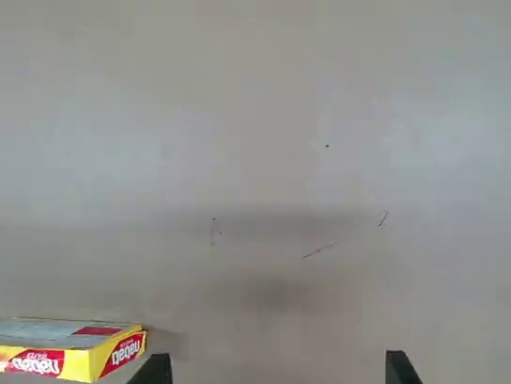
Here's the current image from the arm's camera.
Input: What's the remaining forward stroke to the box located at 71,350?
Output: around 21.4 cm
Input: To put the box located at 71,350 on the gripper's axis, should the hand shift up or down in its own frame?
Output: down
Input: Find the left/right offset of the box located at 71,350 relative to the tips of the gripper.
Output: 23.5 cm to the left
